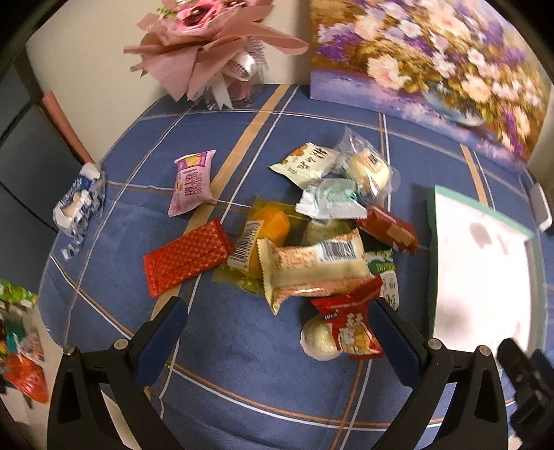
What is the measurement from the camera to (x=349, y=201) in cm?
19.0

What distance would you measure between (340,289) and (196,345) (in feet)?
0.478

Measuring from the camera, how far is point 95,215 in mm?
276

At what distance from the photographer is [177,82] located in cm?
23.8

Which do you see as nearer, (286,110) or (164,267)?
(164,267)

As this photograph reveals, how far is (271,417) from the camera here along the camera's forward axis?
14.2 cm

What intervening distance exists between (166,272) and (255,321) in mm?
110

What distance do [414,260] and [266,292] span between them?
0.161m

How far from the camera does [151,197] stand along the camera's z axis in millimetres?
271

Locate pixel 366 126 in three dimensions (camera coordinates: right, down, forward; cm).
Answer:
(15.3, -18.6, 29.9)

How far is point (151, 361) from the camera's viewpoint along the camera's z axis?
0.187 feet

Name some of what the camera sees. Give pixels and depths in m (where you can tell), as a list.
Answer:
- red bar (187, 258): 0.213 m
- red packet (353, 325)
- orange jelly cup (270, 235)
- cream packet (311, 264): 0.168 m
- round white bun (318, 341)
- blue plastic packet (80, 204)

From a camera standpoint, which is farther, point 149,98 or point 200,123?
point 149,98

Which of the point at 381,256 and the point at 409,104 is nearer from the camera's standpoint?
the point at 381,256

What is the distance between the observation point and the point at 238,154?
0.289 m

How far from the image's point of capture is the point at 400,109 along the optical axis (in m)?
0.282

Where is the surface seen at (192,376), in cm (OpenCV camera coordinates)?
(-8.2, 13.7, 16.5)

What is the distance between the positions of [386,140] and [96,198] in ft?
1.715
